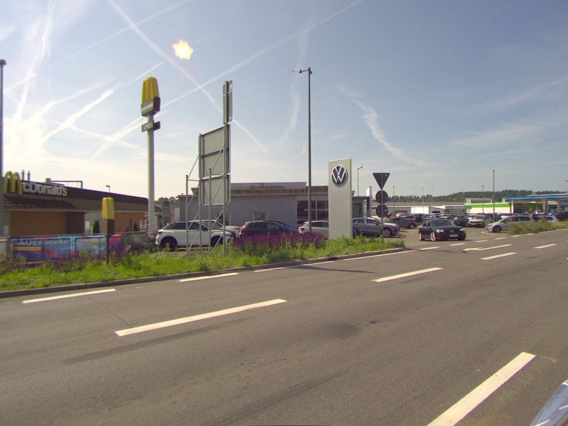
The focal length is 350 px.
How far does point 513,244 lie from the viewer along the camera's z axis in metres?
16.9

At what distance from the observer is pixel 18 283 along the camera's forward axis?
761cm

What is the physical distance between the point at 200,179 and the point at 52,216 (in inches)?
749

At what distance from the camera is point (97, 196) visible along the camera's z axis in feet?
104

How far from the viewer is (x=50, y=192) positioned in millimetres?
23535

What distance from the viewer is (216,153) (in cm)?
1179

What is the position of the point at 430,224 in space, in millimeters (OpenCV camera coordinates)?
(9304, 733, 22224)

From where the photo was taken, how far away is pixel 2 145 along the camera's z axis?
1418 cm

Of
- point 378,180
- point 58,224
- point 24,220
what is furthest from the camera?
point 58,224

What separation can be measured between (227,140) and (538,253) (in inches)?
471

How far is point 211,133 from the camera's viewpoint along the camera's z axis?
12168 mm

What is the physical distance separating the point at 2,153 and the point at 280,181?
19.3m

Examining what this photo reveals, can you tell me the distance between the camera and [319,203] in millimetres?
36149

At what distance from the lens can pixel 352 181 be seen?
16.1 metres

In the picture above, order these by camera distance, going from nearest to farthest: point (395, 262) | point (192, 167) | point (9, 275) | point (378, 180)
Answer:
point (9, 275), point (395, 262), point (192, 167), point (378, 180)

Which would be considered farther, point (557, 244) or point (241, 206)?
point (241, 206)

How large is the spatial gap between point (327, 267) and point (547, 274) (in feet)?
17.8

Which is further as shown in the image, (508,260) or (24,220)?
(24,220)

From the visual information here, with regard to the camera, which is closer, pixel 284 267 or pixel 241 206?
pixel 284 267

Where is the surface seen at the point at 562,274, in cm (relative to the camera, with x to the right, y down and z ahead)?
(670, 143, 835)

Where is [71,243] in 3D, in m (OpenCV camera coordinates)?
(-8.84, 1.23, 14.89)

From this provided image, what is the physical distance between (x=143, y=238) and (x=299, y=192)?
45.8ft

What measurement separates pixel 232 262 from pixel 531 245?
14.2 metres
